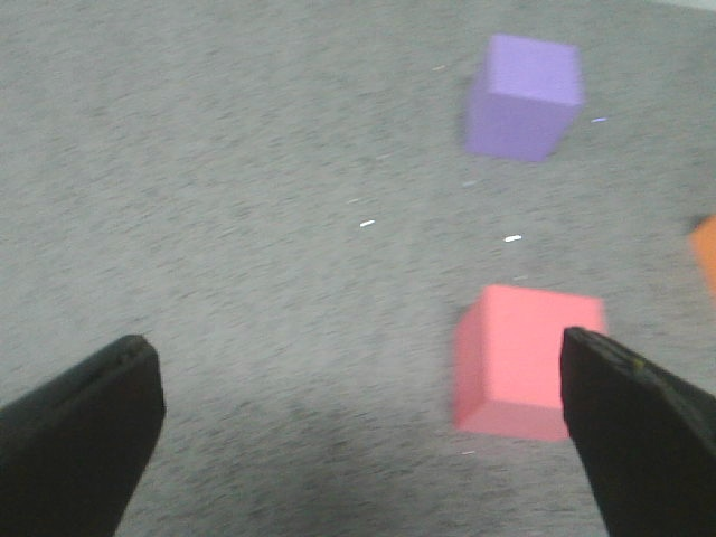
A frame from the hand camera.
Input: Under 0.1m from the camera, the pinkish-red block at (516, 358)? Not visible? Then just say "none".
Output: No.
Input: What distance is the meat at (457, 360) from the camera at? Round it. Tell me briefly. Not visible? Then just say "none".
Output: none
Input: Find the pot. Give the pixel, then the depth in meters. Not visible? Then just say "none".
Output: none
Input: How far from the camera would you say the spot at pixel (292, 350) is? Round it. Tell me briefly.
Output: Its depth is about 0.32m.
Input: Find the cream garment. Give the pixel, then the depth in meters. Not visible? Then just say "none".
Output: none
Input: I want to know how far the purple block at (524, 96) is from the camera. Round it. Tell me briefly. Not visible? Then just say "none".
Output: That's 0.36m.
